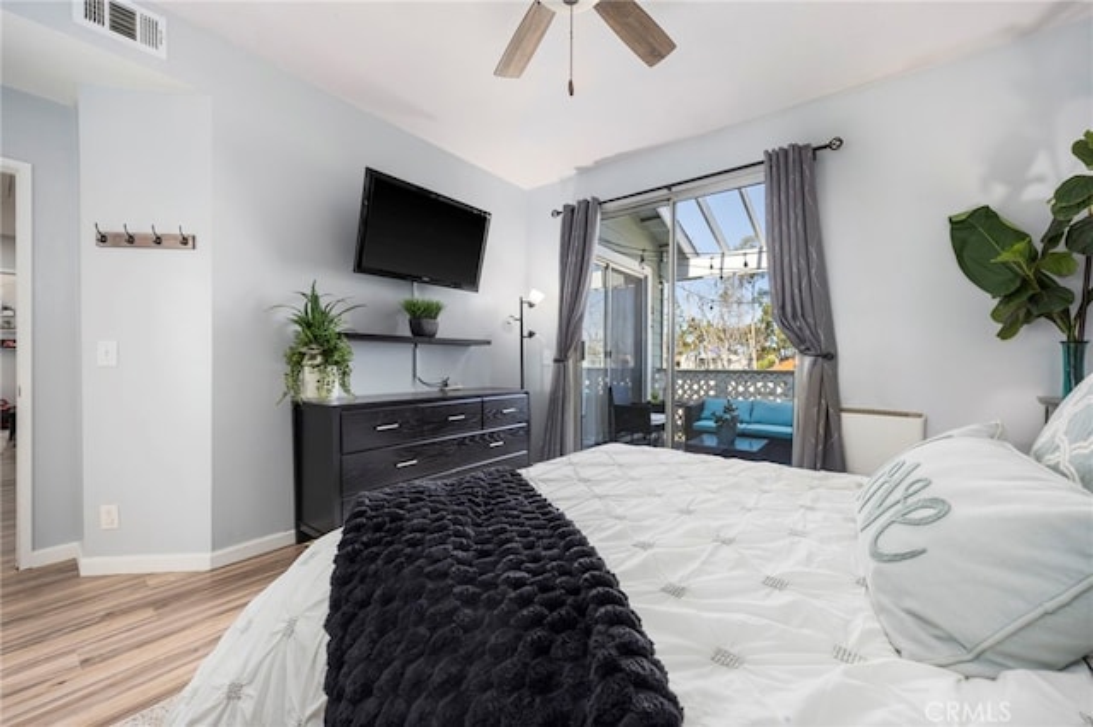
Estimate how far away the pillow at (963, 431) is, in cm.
120.8
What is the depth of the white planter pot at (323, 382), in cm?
248.8
